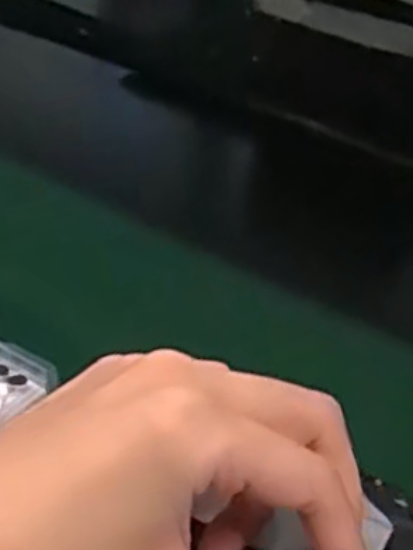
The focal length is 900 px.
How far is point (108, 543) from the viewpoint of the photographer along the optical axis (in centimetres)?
22.1

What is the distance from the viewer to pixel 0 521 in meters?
0.22

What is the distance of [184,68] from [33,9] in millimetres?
186

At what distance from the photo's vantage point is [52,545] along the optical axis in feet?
0.72

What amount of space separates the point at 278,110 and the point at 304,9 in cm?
7.4

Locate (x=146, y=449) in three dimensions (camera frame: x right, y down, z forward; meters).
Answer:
(-0.015, 0.043, 0.219)

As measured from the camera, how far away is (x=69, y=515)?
0.716ft

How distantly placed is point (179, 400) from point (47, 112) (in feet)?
2.12

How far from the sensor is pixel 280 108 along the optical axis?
2.320ft

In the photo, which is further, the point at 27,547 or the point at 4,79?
the point at 4,79

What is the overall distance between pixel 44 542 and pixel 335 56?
53.3cm

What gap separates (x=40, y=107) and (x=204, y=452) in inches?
26.14

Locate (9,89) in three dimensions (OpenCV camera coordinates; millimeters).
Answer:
(-181, -169, 857)

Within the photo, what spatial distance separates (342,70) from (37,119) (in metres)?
0.30

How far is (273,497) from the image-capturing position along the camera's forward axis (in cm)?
22.9

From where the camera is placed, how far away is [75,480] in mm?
218

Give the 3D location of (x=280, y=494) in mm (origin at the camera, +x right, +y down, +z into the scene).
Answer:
(19, 57, 229)

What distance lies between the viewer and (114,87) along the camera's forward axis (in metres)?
0.80

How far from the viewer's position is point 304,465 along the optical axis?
0.23m
